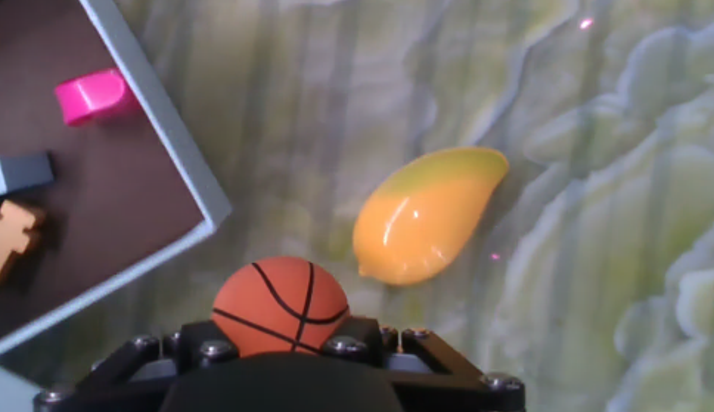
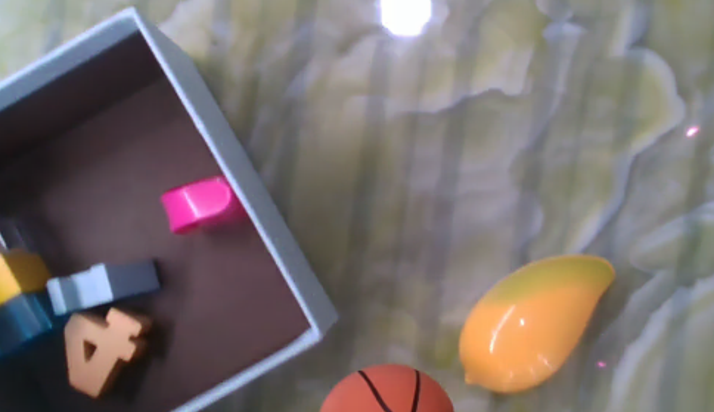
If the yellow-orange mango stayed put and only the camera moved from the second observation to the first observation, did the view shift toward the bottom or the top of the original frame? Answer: the bottom
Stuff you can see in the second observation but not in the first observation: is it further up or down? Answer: up
